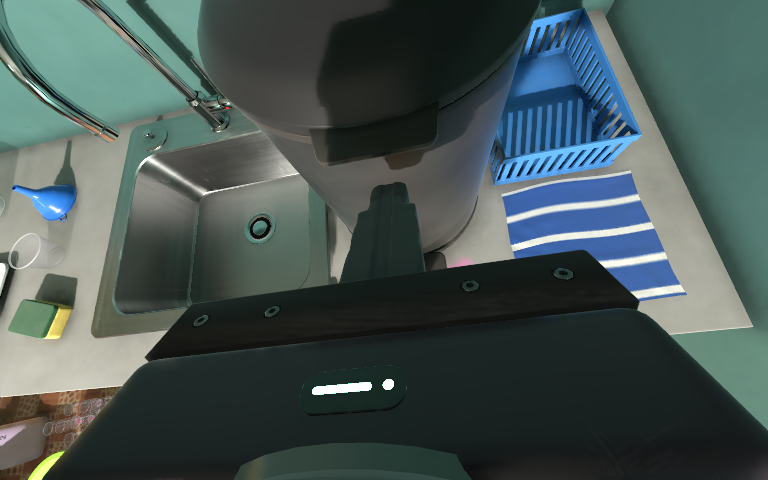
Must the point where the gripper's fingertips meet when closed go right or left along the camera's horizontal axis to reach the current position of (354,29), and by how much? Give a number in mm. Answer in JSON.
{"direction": "left", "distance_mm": 21}

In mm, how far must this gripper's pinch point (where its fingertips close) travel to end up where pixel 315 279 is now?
373

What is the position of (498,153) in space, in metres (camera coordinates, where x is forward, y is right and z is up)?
(0.458, 0.182, 0.138)

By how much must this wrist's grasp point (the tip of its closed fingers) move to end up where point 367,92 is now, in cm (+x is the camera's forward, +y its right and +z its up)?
(-2.7, -1.4, 5.6)

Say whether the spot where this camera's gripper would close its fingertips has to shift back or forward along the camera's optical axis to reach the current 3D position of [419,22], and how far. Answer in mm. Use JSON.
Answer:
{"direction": "back", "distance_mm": 32}

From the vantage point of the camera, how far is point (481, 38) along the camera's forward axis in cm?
15.5

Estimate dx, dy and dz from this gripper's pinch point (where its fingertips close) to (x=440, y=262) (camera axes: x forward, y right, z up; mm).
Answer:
(263, 83, -60)

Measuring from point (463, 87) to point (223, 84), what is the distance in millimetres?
153

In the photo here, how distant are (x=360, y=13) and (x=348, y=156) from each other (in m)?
0.076

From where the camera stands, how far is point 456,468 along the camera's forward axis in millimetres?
38

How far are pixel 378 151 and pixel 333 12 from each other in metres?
0.080

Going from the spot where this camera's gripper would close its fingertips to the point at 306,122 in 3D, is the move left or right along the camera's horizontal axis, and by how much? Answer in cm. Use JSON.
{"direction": "left", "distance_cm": 5.1}

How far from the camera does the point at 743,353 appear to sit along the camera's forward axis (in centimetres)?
42.9

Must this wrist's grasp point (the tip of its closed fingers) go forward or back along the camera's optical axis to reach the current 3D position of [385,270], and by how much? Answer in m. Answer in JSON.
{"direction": "back", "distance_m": 0.084}

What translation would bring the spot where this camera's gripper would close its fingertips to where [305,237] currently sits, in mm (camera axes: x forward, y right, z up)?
(558, -208, -18)

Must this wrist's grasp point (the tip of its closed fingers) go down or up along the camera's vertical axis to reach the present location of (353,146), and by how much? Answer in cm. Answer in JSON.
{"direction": "up", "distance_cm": 2.8}

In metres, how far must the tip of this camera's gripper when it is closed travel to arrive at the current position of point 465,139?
0.085

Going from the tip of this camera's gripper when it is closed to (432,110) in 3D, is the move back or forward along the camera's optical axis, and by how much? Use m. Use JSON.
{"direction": "back", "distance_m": 0.024}

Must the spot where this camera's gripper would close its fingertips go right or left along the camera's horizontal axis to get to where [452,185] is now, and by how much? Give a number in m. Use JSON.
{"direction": "right", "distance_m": 0.062}

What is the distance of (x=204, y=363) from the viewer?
6.3 centimetres
